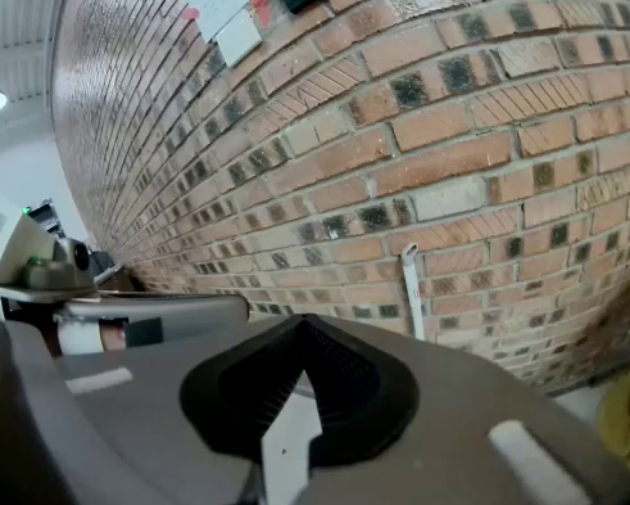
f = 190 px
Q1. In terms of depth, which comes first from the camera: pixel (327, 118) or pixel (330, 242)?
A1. pixel (327, 118)

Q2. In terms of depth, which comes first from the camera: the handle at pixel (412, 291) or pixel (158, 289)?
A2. the handle at pixel (412, 291)

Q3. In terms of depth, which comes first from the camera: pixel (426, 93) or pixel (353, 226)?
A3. pixel (426, 93)

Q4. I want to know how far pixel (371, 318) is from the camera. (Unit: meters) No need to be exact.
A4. approximately 0.49 m

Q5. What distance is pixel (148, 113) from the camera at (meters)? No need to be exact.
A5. approximately 0.40 m

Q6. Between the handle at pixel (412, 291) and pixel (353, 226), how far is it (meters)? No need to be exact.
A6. approximately 0.19 m

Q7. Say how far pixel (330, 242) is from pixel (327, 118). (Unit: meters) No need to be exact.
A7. approximately 0.24 m

